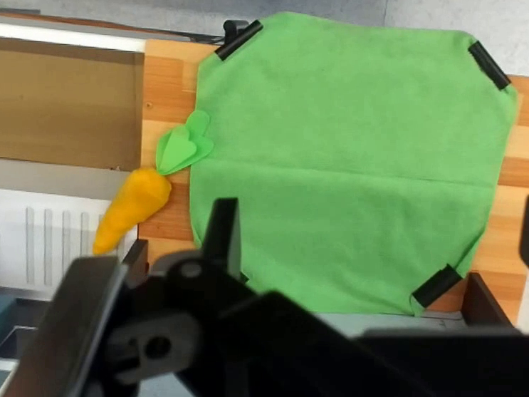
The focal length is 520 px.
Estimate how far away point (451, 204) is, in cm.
50.9
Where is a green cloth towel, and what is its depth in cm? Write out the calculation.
Position in the image: (360, 112)
Endpoints: (212, 152), (496, 183)
Size in the image = √((496 − 212)² + (183 − 152)²) = 286 px
Physical size ≈ 27.7 cm
Distance = focal length × physical size / size in the image = 520 × 27.7 / 286 = 50.4 cm
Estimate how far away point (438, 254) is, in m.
0.52
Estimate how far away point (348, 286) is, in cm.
53.6
